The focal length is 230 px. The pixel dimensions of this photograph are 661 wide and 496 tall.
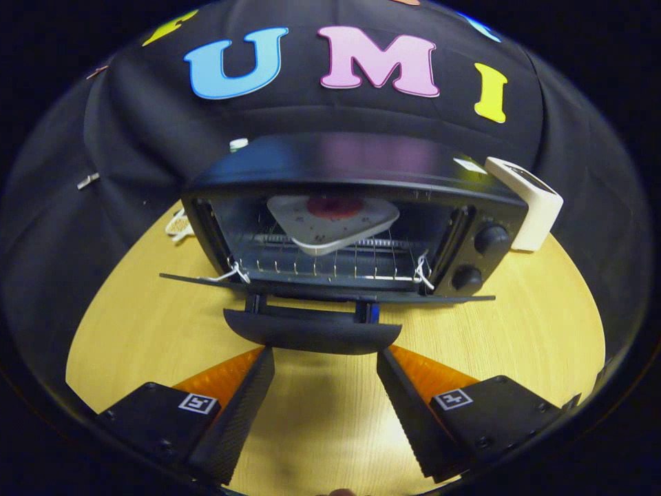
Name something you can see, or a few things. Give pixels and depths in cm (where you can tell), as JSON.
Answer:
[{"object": "white plate", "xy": [331, 224]}, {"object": "oven rack", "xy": [328, 260]}, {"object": "desk", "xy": [142, 331], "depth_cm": 22.0}]

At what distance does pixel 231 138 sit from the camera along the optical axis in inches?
23.00

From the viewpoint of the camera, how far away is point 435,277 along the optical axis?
0.21 metres

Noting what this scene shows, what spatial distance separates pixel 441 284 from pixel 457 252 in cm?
4.8

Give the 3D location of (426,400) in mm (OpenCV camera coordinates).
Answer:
(41, 73, 67)

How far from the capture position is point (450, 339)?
0.23 m

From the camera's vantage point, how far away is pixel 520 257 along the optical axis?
337mm

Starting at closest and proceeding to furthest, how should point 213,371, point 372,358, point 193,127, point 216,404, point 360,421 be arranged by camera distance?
point 216,404 → point 213,371 → point 360,421 → point 372,358 → point 193,127

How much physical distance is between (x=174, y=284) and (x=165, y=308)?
53 millimetres

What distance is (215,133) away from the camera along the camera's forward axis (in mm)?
563

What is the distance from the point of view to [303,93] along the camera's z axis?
1.658 feet

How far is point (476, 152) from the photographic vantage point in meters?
0.62

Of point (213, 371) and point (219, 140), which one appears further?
point (219, 140)

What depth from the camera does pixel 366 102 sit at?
530mm

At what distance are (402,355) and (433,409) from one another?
0.06 metres

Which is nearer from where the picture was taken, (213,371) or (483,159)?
(213,371)

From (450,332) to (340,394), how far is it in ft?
0.52

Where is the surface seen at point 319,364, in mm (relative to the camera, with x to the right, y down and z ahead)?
(-11, 141, 210)
